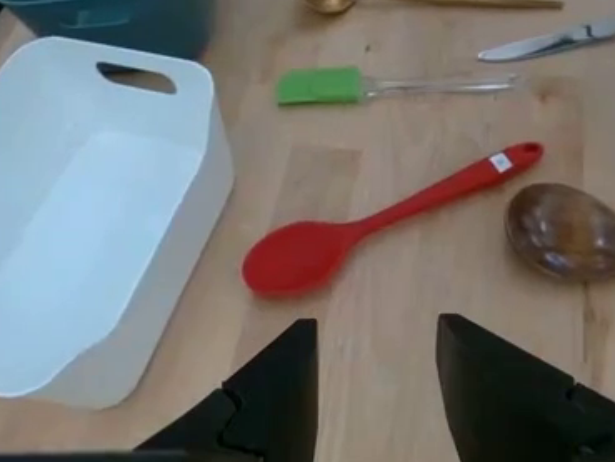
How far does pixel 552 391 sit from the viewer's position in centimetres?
7.1

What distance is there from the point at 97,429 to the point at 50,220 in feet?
0.48

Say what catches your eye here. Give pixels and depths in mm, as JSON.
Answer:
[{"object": "red spoon", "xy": [385, 222], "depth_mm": 321}, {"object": "white bin", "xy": [35, 252], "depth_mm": 355}]

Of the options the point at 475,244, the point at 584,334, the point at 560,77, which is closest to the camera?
the point at 584,334

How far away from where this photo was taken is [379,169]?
0.35m

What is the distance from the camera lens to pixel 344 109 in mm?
380

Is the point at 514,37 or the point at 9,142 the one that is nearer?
the point at 9,142

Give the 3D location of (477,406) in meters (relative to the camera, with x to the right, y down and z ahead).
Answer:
(0.027, 0.027, 0.083)

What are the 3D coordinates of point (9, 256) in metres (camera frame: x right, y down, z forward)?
(-0.193, 0.016, 0.353)

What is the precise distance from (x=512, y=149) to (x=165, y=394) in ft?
0.82

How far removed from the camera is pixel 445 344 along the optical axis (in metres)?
0.10

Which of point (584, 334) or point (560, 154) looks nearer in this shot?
point (584, 334)

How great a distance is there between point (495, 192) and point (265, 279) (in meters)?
0.15

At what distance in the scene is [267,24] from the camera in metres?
0.43

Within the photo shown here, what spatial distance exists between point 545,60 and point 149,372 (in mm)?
332

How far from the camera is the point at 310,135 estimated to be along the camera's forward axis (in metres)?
0.37

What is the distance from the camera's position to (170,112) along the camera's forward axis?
35.5 centimetres

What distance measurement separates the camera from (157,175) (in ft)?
1.22
